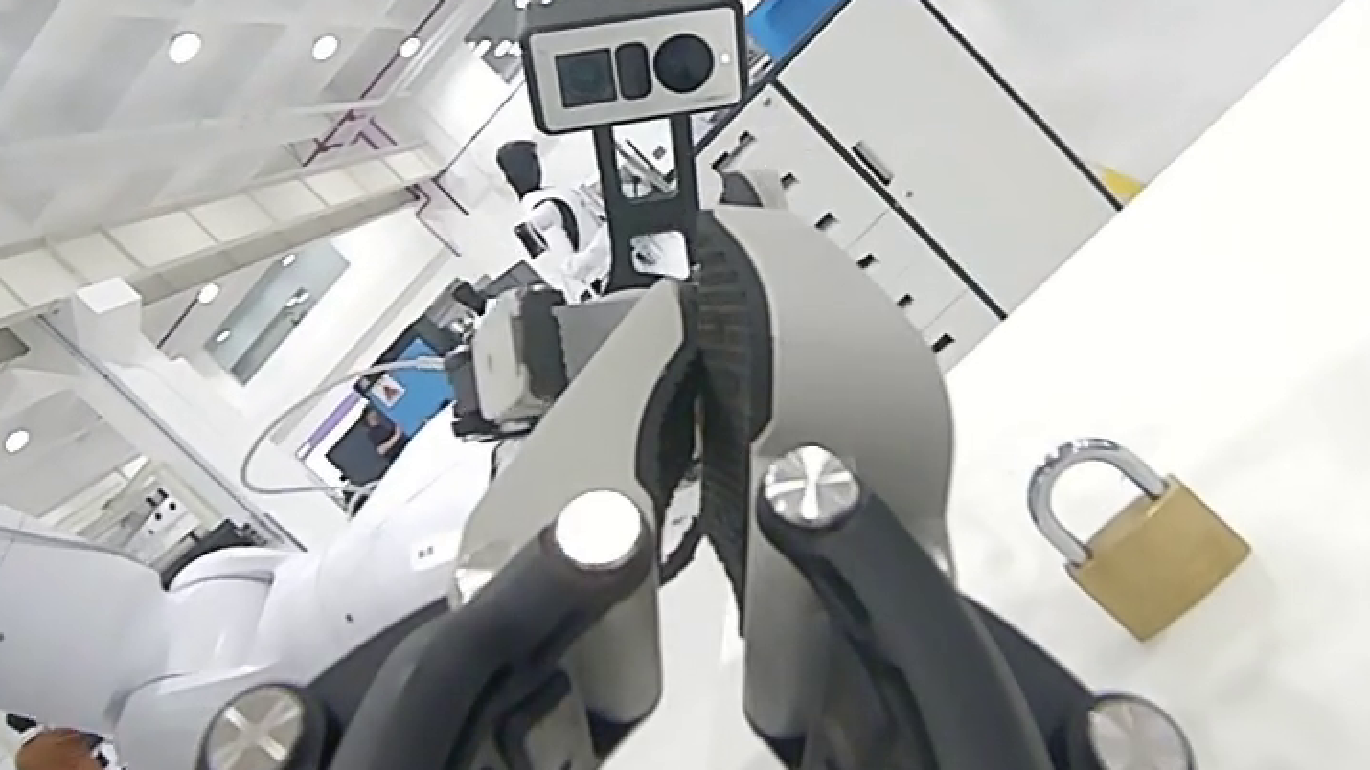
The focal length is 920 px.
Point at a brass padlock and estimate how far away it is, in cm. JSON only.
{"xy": [1156, 558], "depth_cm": 28.7}
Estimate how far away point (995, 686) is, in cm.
7.6
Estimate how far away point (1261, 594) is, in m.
0.269
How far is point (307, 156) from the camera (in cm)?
683.7
